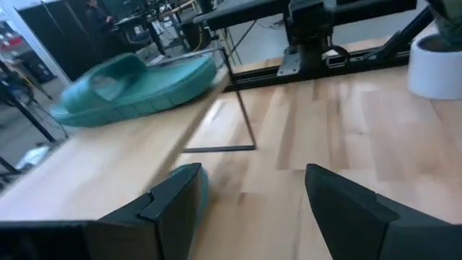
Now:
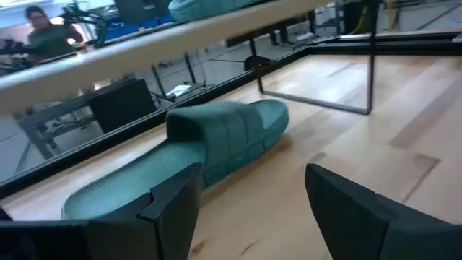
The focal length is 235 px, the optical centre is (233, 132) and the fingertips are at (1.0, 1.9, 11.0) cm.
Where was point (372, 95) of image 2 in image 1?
[251, 130]
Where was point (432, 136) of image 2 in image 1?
[295, 153]
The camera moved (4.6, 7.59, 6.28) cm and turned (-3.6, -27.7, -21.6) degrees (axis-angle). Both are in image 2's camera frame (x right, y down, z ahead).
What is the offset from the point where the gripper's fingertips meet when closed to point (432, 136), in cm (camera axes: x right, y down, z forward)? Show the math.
Match in image 1: (295, 153)
Lens distortion: small
With the camera's turn undone = (295, 153) rotated by (3.6, 27.7, 21.6) degrees = (429, 195)
Parallax in y = 195 − 136 = 59 px
Pixels from centre = 195 − 132 = 63 px
Depth = (focal length × move down − pixels from centre × move ahead) ÷ parallax = (235 × 7.59 − 63 × 6.28) ÷ 59 = (1783.65 − 395.64) ÷ 59 = 1388.01 ÷ 59 = 23.5 cm
Right of the camera ≈ 20.3 cm
Down from the camera ≈ 0.4 cm
From the fingertips = (right, down, depth) − fingertips = (20.3, 0.4, 23.5) − (1.0, 1.9, 11.0) = (19.3, -1.5, 12.5) cm
Between the fingers? no
